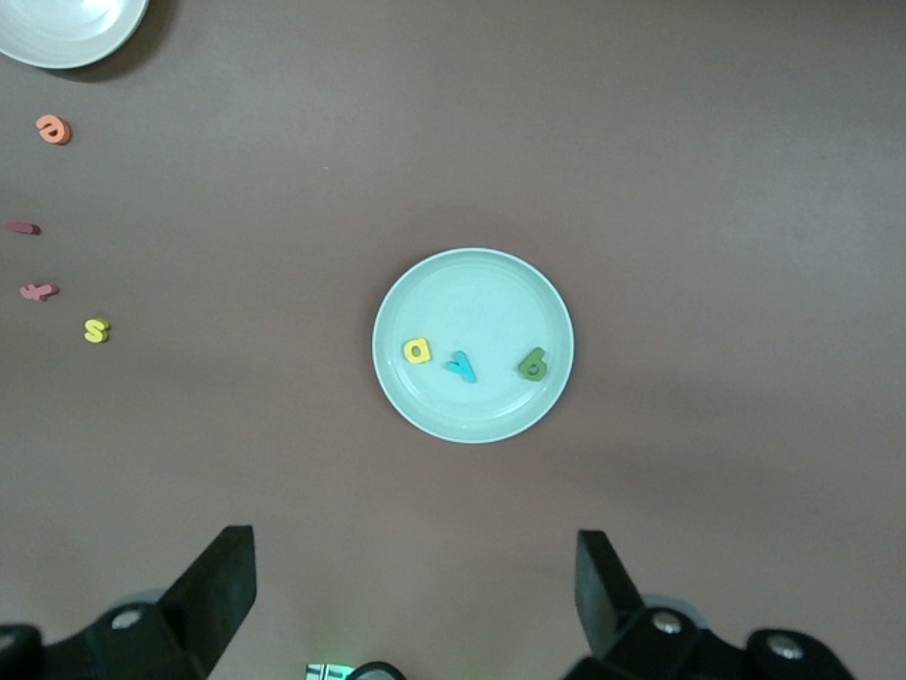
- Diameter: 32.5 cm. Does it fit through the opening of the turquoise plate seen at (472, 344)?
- No
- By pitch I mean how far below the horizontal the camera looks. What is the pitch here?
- Approximately 77°
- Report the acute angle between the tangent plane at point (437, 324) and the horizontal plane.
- Approximately 2°
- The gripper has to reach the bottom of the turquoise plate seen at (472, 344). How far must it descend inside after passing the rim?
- Approximately 1.8 cm
